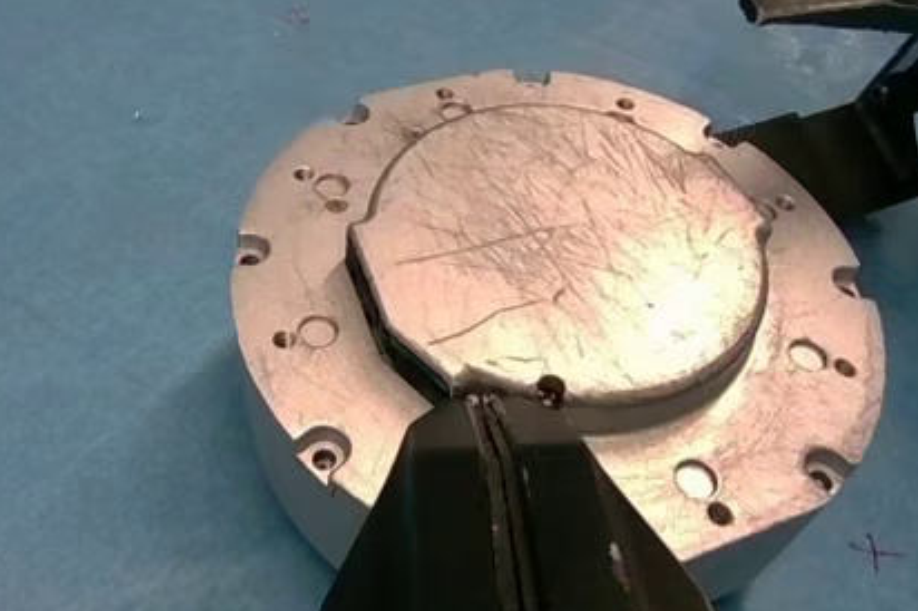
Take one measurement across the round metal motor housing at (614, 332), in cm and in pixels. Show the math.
Physical span ≈ 9.1 cm
Opposite edges: (232, 299), (883, 356)
Apparent span = sqrt((883 - 232)^2 + (356 - 299)^2) = 653 px
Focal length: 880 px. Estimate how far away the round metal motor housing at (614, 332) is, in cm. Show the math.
Depth = focal length * physical span / apparent span = 880 * 9.1 / 653 = 12.3 cm
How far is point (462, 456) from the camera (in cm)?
8.1
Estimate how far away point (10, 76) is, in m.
0.20
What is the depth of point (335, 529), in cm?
11.2
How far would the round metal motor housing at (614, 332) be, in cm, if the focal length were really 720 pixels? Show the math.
Depth = focal length * physical span / apparent span = 720 * 9.1 / 653 = 10.0 cm
